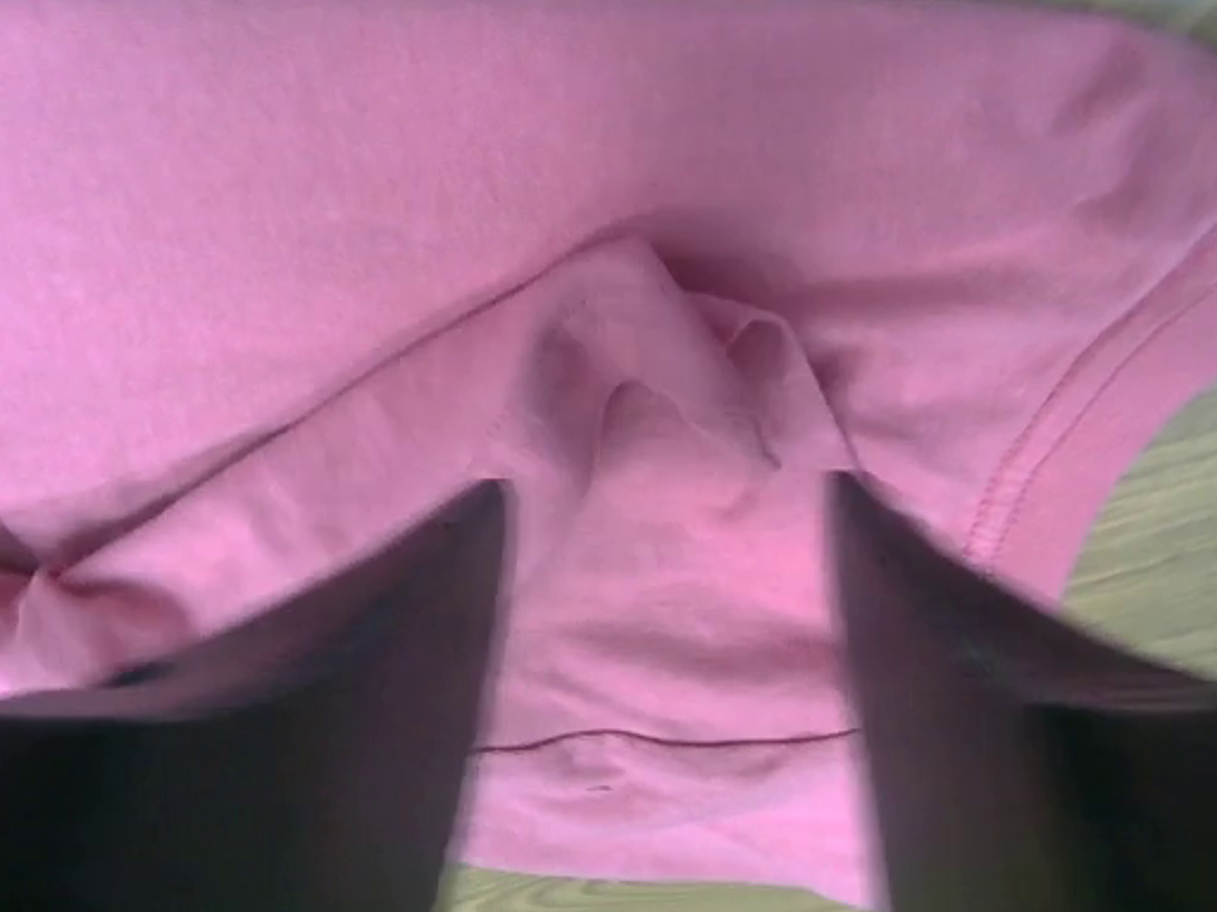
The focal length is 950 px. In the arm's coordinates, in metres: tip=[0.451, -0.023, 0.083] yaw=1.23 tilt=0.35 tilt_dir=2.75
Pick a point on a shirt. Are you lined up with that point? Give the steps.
Shirt: at (294, 153)
Spot straight below the gripper: (669, 406)
Offset right in the image ~ -0.067 m
Offset up in the image ~ 0.041 m
Image right, in the arm's axes = (cos(yaw), sin(yaw)) = (cos(1.23), sin(1.23)) = (0.334, 0.942)
Image up, in the arm's axes = (-sin(yaw), cos(yaw)) = (-0.942, 0.334)
Move = offset right * image right + offset up * image up = -0.067 * (0.334, 0.942) + 0.041 * (-0.942, 0.334) = (-0.061, -0.049) m
Goal = tip + move = (0.451, -0.023) + (-0.061, -0.049) = (0.390, -0.072) m
Distance to move = sqrt((-0.061)**2 + (-0.049)**2) = 0.078 m
Lined up (within 0.02 m)? 0.078 >= 0.02, so no
